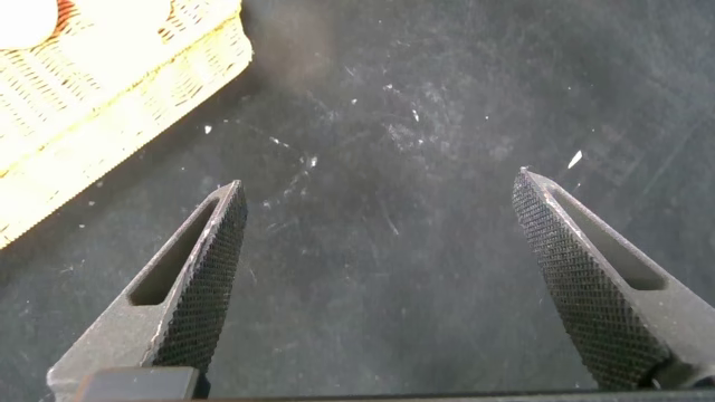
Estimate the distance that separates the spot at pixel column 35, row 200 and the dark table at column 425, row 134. 29.7 cm.
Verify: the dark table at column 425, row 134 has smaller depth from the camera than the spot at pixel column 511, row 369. No.
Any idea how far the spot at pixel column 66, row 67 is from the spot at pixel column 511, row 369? 42.1 cm.
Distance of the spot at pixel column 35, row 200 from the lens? 24.6 cm.
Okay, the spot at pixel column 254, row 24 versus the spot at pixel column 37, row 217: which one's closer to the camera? The spot at pixel column 37, row 217.
